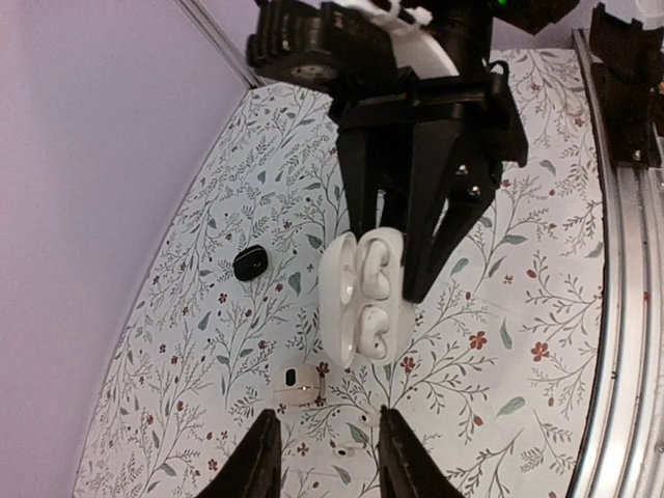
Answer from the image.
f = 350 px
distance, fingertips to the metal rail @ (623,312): 32.0 cm.
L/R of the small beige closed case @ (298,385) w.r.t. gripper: Left.
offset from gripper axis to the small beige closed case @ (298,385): 3.4 cm to the left / 19.8 cm down.
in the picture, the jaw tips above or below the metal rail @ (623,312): Below.
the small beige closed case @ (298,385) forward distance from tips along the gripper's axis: 19.1 cm.
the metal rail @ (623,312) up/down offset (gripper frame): 8.0 cm down.
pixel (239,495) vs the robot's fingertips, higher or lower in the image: Lower.
